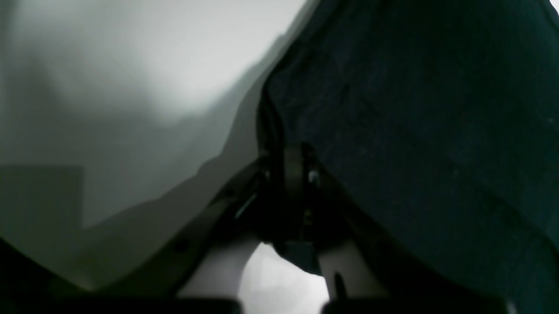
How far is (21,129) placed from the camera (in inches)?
4.05

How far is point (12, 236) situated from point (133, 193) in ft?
0.17

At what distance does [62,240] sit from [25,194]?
26 millimetres

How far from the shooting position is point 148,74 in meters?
0.12

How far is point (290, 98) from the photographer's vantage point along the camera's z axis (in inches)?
5.04

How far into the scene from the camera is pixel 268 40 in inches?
5.34

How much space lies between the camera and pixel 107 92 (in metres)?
0.11

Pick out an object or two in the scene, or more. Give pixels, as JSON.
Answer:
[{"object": "T-shirt", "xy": [415, 109]}]

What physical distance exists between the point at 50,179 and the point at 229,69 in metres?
0.10

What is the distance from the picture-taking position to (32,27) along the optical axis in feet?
0.34

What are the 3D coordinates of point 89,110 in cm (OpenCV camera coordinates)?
(-9.2, -2.3, 11.1)

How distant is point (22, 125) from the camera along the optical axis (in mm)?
103

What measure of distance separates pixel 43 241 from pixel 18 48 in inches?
3.39

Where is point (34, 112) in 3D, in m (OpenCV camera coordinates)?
(-0.112, -0.021, 0.104)

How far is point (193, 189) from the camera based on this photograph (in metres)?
0.12
